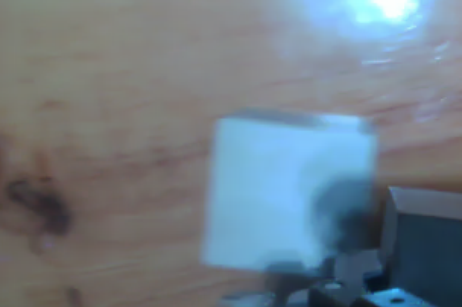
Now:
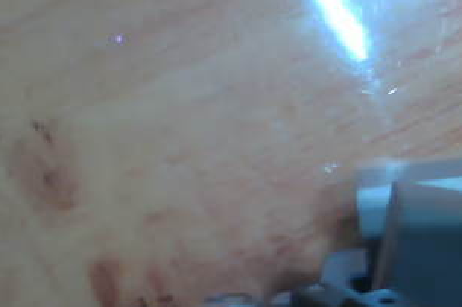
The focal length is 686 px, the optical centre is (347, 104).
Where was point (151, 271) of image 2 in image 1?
[37, 152]
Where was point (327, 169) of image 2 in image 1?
[217, 100]
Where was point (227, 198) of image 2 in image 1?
[120, 104]
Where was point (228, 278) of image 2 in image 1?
[105, 176]
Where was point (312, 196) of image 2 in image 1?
[198, 122]
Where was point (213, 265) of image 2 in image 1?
[94, 160]
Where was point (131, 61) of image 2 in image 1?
out of view
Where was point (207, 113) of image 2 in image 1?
[120, 22]
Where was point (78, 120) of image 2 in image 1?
[1, 0]
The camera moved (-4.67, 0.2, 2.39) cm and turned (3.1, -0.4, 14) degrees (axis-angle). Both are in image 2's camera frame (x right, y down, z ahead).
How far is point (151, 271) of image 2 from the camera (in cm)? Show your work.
Match in image 1: (37, 152)
Lens distortion: small
Corrected for the turn = (37, 152) rotated by (-3.1, 0.4, -14) degrees = (66, 262)
Disparity in x = 66 - 151 = -85 px
Pixels from centre = 66 - 347 = -281 px
Depth = (focal length * move right - pixels from centre * move ahead) / disparity = (686 * (-4.67) - (-281) * 2.39) / (-85) = (-3203.62 - (-671.59)) / (-85) = -2532.03 / (-85) = 29.8 cm
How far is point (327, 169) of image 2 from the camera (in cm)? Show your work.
Match in image 1: (217, 100)
Lens distortion: small
Corrected for the turn = (217, 100) rotated by (-3.1, 0.4, -14) degrees = (229, 168)
Disparity in x = 229 - 327 = -98 px
Pixels from centre = 229 - 347 = -118 px
Depth = (focal length * move right - pixels from centre * move ahead) / disparity = (686 * (-4.67) - (-118) * 2.39) / (-98) = (-3203.62 - (-282.02)) / (-98) = -2921.6 / (-98) = 29.8 cm
